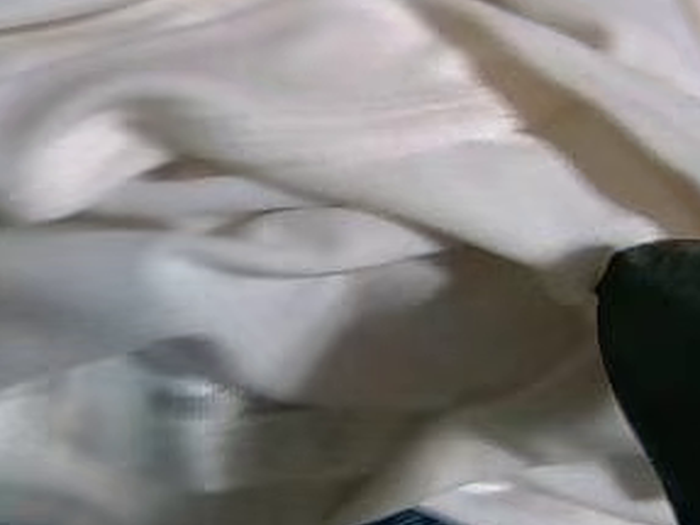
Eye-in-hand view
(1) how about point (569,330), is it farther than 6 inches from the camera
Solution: no
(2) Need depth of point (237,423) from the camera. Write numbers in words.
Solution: five inches
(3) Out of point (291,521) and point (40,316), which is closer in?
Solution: point (40,316)
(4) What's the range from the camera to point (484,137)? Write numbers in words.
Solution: four inches
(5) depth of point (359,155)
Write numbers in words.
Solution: four inches
